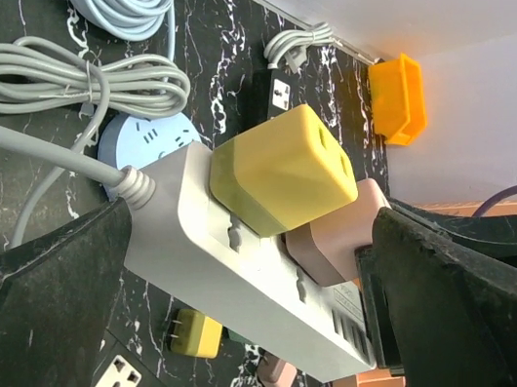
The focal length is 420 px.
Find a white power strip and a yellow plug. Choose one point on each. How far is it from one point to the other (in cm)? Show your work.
White power strip: at (228, 270), depth ≈ 15.1 cm
Yellow plug: at (196, 333), depth ≈ 40.8 cm
Difference in the image plane ≈ 13.9 cm
Depth difference = 40.8 - 15.1 = 25.7 cm
Distance = √(difference in the image plane² + depth difference²) = √(13.9² + 25.7²) = 29.2 cm
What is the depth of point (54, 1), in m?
0.361
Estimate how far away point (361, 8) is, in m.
0.701
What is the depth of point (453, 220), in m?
0.232
